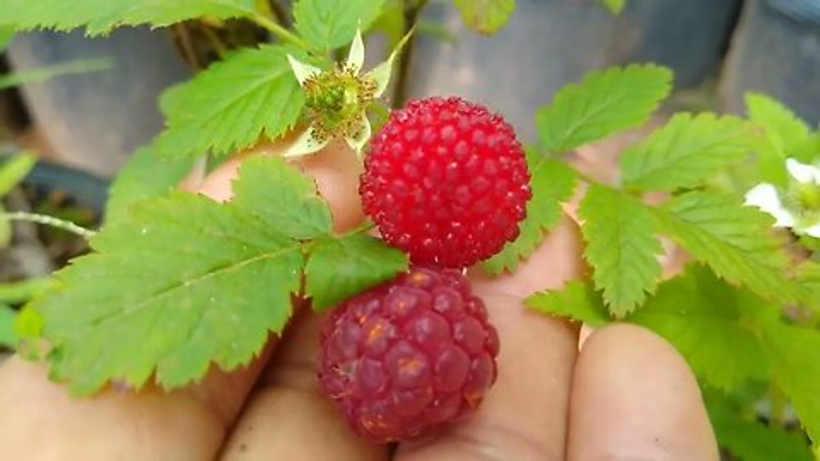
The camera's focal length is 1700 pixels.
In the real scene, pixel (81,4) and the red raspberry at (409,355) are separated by 0.064 m, point to point.
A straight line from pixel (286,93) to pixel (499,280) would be 0.039 m long.
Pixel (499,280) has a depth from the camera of 0.228 m.
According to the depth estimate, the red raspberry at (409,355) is 0.192 m from the camera.
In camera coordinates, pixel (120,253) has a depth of 0.198 m.
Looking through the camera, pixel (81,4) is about 0.216 m away.
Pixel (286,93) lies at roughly 0.216 m from the camera.
